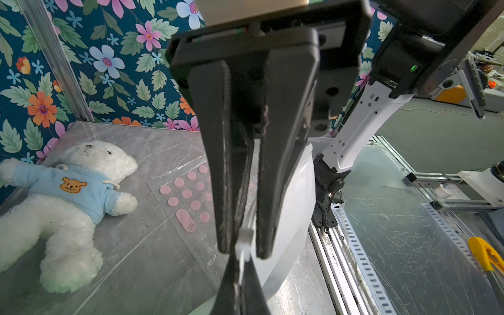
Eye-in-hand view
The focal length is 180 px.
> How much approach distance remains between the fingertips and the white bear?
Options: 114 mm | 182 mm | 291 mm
182 mm
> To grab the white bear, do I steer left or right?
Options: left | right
left
